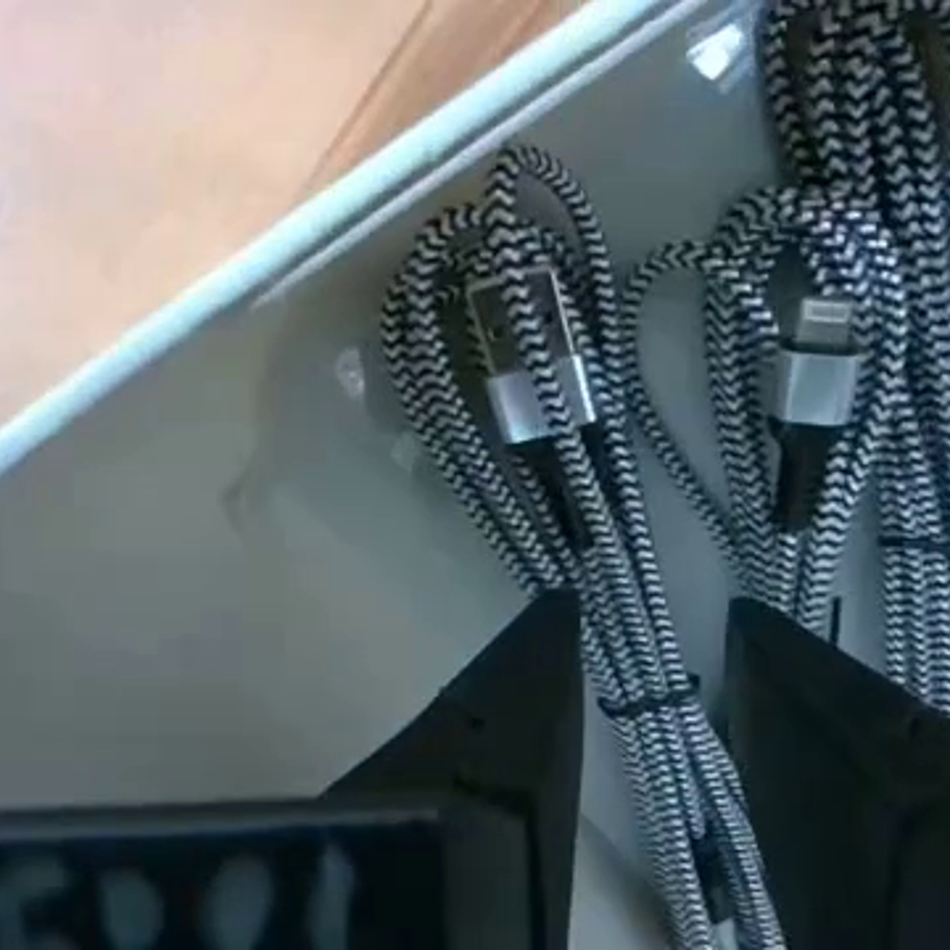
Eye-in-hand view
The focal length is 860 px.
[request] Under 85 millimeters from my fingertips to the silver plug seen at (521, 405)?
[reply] Yes.
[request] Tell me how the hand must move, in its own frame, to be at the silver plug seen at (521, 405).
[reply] Left 20 millimeters, then up 25 millimeters, then forward 20 millimeters.
